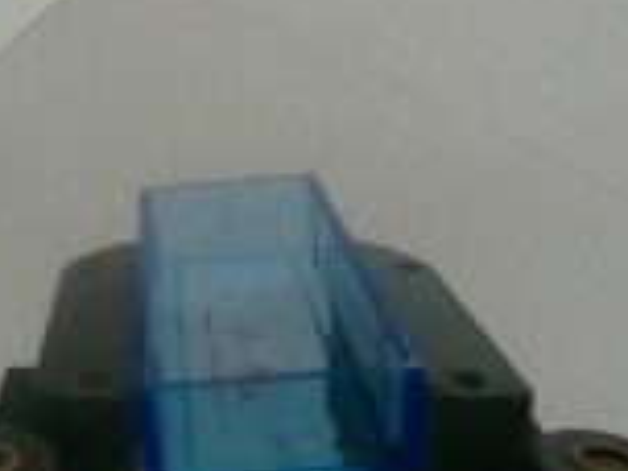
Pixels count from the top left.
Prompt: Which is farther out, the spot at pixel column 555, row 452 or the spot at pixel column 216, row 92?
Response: spot at pixel column 216, row 92

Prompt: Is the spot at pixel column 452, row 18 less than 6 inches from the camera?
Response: no

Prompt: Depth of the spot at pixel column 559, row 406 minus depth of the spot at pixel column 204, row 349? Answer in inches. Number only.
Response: 4.2

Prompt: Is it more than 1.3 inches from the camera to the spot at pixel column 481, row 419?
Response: yes

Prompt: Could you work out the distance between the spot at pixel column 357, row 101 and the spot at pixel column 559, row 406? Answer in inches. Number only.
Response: 3.8

